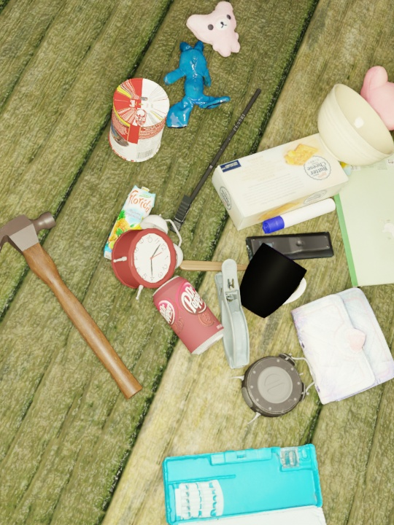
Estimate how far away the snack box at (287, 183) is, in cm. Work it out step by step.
Edges: (221, 201), (335, 157)
True size ≈ 20.8 cm
Size in pixels = √((335 − 221)² + (201 − 157)²) = 122 px
Focal length ≈ 670 px
Depth = focal length × true size / size in pixels = 670 × 20.8 / 122 = 114.2 cm
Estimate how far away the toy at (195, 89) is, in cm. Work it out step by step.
Edges: (184, 41), (184, 127)
True size ≈ 14.9 cm
Size in pixels = 127 − 41 = 86 px
Depth = focal length × true size / size in pixels = 670 × 14.9 / 86 = 116.1 cm
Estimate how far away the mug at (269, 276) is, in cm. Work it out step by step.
Edges: (286, 255), (251, 312)
True size ≈ 10.5 cm
Size in pixels = √((286 − 251)² + (312 − 255)²) = 67 px
Depth = focal length × true size / size in pixels = 670 × 10.5 / 67 = 105.0 cm
